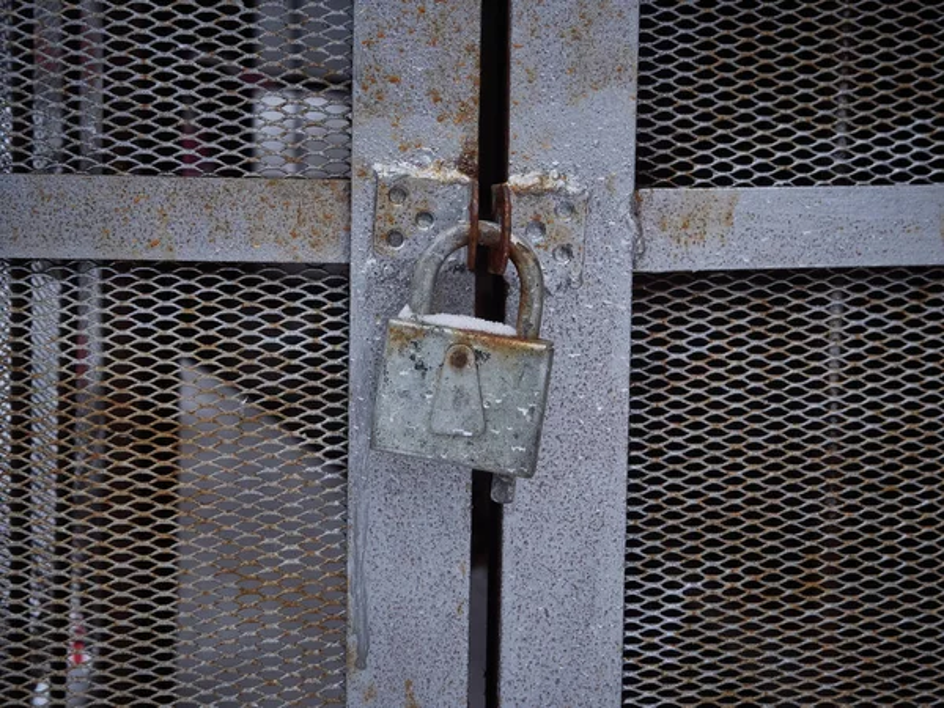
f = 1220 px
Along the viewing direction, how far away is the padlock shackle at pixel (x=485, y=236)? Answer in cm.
about 47.5 centimeters
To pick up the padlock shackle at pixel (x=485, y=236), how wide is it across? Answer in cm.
about 4.9 centimeters
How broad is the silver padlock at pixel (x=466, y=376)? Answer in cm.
about 6.3 centimeters
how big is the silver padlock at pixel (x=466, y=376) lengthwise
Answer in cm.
about 10.2 centimeters
